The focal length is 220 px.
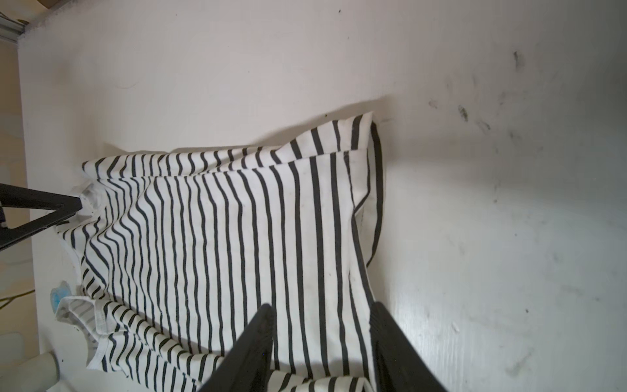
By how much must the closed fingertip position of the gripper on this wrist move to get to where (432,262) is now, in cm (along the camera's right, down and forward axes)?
(8.0, -0.3, 6.0)

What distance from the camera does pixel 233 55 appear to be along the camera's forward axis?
216 mm

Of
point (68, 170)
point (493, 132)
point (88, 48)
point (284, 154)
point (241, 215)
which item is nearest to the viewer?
point (493, 132)

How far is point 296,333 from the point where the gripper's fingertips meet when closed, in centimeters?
13.3

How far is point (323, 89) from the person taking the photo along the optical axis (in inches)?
7.11

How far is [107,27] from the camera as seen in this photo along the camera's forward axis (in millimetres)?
307

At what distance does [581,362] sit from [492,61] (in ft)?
0.565

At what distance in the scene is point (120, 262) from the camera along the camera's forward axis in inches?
12.70

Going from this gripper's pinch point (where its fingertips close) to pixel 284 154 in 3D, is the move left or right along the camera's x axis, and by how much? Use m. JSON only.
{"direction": "left", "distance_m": 0.030}

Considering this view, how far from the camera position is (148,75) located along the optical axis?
0.274m

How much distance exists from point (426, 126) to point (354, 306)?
14.0 cm

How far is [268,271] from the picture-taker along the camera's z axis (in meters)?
0.213

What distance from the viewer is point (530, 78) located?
5.04 inches

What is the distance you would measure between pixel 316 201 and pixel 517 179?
136 millimetres

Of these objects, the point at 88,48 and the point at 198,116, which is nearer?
the point at 198,116

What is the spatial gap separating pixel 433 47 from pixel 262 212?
0.184 meters

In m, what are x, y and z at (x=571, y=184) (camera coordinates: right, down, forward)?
(0.141, -0.003, 0.123)

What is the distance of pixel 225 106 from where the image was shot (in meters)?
0.225

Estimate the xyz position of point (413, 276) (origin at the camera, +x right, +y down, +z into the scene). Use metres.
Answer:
(0.067, 0.058, 0.159)

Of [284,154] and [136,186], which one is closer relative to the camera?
[284,154]

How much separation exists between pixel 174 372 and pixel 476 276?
0.360m

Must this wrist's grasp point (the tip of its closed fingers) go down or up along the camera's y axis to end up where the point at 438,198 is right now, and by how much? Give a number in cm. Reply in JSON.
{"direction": "up", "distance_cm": 4.5}

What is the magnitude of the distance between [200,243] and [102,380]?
1.161 ft

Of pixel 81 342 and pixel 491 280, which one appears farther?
pixel 81 342

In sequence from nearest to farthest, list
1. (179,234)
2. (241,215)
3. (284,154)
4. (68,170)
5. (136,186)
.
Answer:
(284,154), (241,215), (179,234), (136,186), (68,170)

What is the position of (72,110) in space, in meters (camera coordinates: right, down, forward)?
(-0.406, -0.123, 0.359)

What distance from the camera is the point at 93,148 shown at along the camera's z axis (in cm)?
33.8
